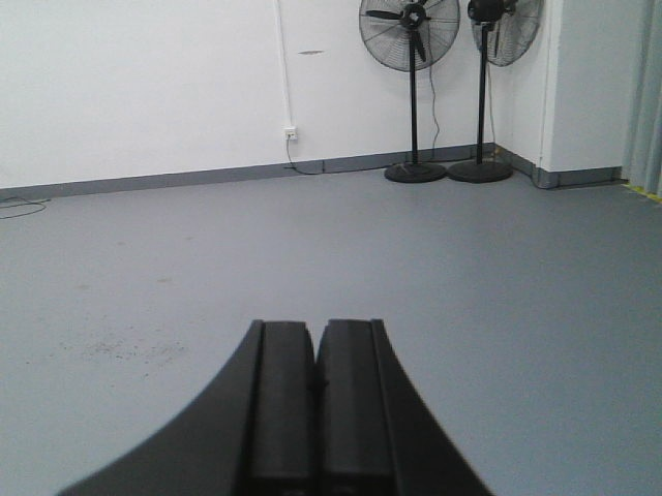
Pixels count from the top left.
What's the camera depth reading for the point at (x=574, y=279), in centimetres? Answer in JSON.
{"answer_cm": 193}
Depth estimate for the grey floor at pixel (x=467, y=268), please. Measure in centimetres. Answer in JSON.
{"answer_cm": 207}
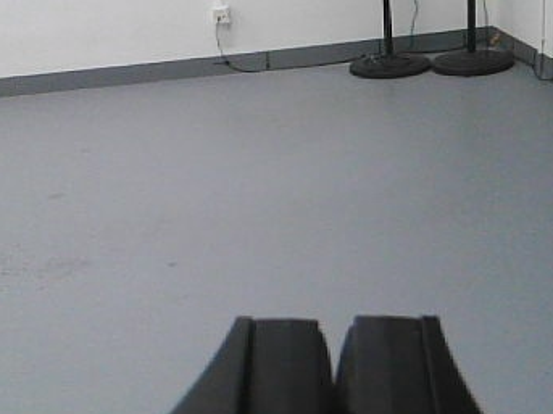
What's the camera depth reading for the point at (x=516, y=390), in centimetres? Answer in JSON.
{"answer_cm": 152}
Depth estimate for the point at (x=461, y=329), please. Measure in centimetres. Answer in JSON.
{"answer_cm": 173}
